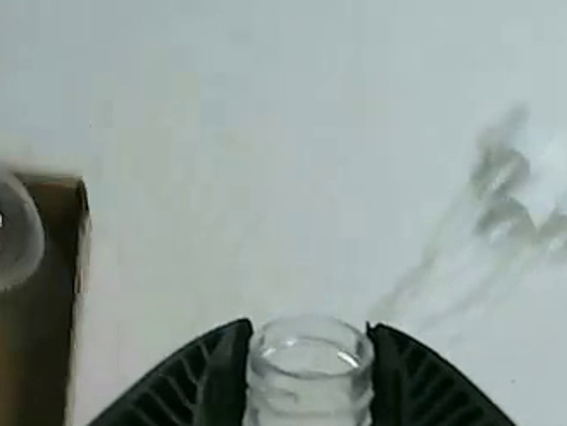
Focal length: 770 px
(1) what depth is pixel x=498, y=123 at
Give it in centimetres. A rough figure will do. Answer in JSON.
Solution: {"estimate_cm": 40}
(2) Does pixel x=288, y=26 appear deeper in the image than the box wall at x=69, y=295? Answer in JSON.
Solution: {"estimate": true}
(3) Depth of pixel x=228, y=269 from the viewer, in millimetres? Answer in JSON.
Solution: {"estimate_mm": 353}
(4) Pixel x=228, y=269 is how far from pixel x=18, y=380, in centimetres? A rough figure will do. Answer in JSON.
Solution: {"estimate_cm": 10}
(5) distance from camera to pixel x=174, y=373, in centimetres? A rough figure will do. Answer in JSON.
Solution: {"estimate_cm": 12}
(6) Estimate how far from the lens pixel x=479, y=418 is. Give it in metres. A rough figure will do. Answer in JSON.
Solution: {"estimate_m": 0.11}
